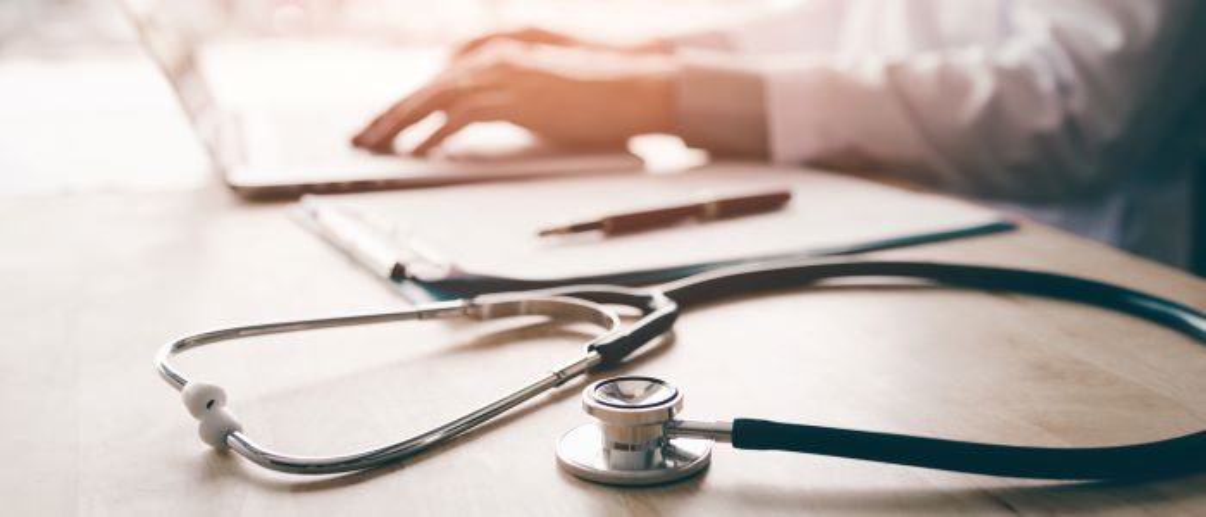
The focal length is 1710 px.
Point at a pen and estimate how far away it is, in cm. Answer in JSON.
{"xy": [677, 214], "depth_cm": 80.7}
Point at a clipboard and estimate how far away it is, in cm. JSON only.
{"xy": [521, 257], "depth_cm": 74.1}
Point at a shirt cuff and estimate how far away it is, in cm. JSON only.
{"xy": [721, 105], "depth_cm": 105.4}
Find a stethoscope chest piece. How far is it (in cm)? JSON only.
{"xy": [631, 436], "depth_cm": 53.1}
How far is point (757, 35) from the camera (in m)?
1.334
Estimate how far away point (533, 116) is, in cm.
105.9
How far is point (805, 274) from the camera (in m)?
0.705
